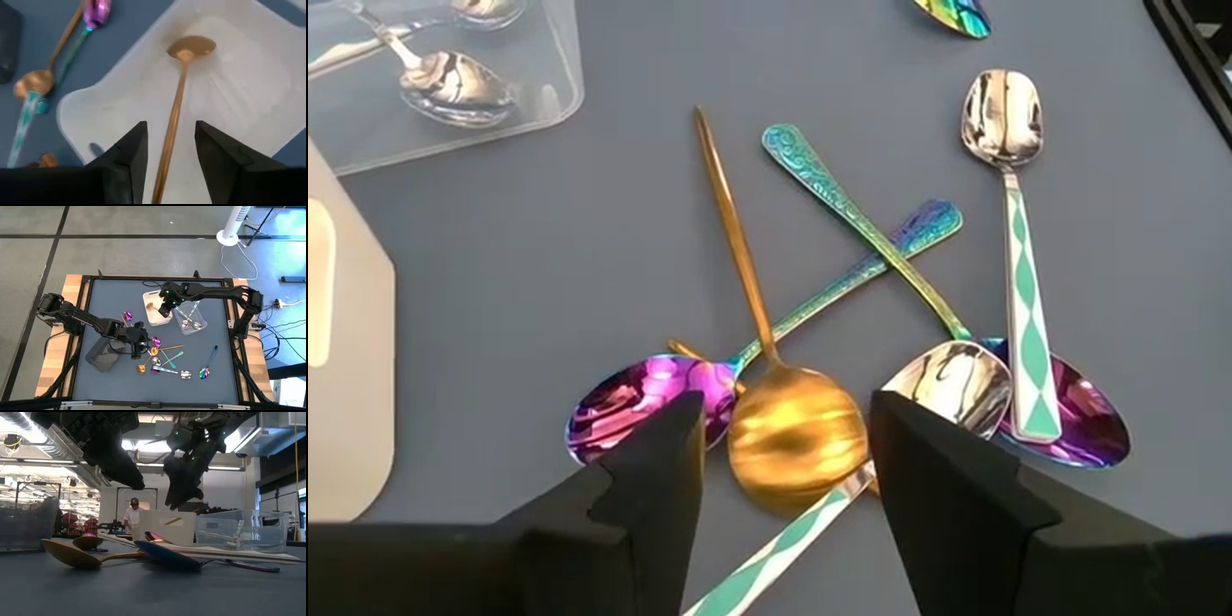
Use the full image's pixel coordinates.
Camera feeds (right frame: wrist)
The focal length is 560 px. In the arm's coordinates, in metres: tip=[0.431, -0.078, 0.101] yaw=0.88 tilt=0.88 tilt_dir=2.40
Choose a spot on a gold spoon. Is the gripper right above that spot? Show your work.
Gold spoon: at (794, 438)
Going straight down, the gripper lands at: (746, 516)
Offset right in the picture ≈ 0.016 m
Offset up in the picture ≈ 0.024 m
Picture right, in the arm's axes = (cos(yaw), sin(yaw)) = (cos(0.88), sin(0.88)) = (0.637, 0.771)
Picture up, in the arm's axes = (-sin(yaw), cos(yaw)) = (-0.771, 0.637)
Move = offset right × picture right + offset up × picture up = 0.016 × (0.637, 0.771) + 0.024 × (-0.771, 0.637) = (-0.008, 0.028) m
New position = tip + move = (0.431, -0.078) + (-0.008, 0.028) = (0.423, -0.050) m
Length of the move = √((-0.008)² + 0.028²) = 0.029 m
Lined up (within 0.02 m)? 0.029 ≥ 0.02, so no
